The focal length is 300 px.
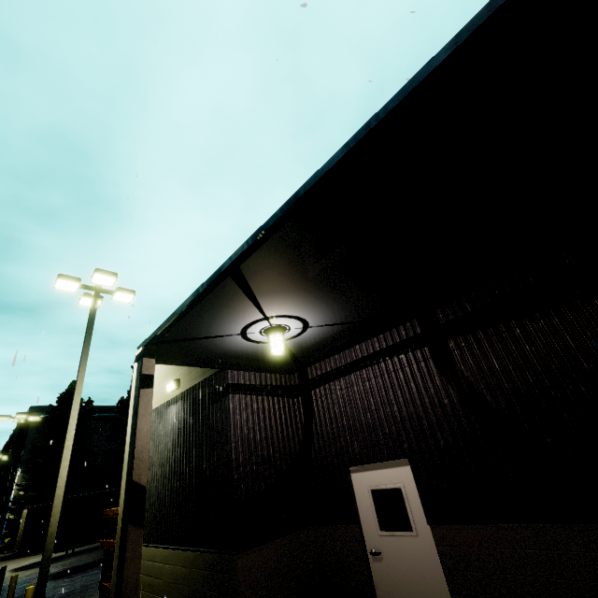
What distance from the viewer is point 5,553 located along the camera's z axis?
2964 cm

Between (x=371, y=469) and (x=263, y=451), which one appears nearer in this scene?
(x=371, y=469)

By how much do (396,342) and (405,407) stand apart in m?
1.28

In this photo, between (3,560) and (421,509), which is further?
(3,560)

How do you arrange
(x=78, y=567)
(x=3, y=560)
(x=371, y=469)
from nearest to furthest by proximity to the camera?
1. (x=371, y=469)
2. (x=78, y=567)
3. (x=3, y=560)

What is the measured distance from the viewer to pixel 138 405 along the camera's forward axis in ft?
16.8

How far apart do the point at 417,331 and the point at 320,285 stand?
9.11 feet

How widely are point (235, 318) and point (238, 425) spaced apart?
3.05 meters

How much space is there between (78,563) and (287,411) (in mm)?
21530

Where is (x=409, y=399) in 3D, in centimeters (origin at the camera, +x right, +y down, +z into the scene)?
(213, 193, 575)

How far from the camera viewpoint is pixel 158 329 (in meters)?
10.6

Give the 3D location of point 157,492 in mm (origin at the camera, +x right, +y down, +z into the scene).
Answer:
(-3828, 5243, 8086)

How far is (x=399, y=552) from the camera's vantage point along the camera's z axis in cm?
536

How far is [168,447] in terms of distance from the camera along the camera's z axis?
8227mm

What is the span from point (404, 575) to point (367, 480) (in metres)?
1.48

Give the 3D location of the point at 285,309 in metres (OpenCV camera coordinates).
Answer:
(-0.22, 0.17, 4.75)

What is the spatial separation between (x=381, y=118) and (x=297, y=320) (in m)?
3.72

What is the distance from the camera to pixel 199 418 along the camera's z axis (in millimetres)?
7383

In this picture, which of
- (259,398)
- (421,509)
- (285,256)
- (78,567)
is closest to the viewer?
(285,256)

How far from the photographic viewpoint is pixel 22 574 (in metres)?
18.2

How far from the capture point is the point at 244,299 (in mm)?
4262

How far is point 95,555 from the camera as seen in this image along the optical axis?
19969 millimetres

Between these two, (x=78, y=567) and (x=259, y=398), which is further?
(x=78, y=567)
